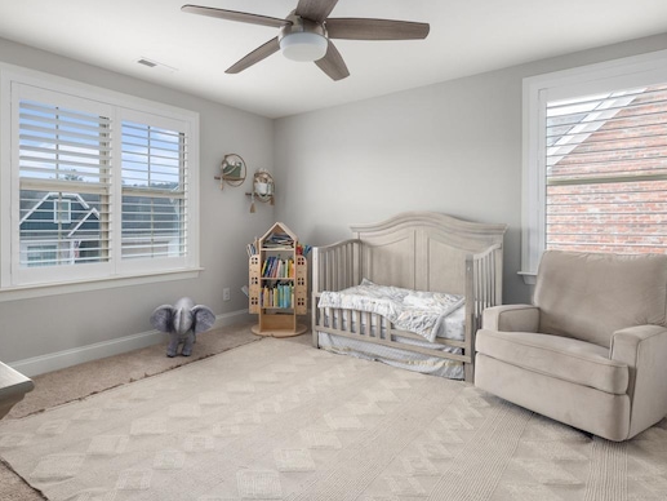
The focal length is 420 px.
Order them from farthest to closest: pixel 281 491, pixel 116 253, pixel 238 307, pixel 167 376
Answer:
1. pixel 238 307
2. pixel 116 253
3. pixel 167 376
4. pixel 281 491

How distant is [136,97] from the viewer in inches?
139

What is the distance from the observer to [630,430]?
2074 millimetres

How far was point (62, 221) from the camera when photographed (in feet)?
9.98

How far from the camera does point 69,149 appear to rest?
3058mm

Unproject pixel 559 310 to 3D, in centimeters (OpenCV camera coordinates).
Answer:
(141, 38, 275)

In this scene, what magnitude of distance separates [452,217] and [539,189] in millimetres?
684

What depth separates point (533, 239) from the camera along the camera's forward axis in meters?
3.41

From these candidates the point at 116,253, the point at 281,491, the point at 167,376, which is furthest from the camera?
the point at 116,253

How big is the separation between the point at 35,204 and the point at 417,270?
3.08m

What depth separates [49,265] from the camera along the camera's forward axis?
2976 mm

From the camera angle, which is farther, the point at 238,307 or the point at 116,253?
the point at 238,307

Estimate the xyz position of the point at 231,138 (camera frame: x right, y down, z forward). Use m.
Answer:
(-1.09, -1.18, 4.44)

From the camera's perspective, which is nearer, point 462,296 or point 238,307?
point 462,296

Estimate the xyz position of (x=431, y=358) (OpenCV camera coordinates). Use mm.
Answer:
(692, 769, 3046)

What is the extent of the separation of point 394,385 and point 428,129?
2.33 metres

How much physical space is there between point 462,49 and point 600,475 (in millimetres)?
2736

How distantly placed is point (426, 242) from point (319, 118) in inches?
73.7

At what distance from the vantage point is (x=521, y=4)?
99.8 inches

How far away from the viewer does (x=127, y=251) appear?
3490 millimetres

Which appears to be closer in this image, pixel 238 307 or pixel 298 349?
pixel 298 349

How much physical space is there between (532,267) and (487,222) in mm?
507

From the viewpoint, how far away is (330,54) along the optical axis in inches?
91.1
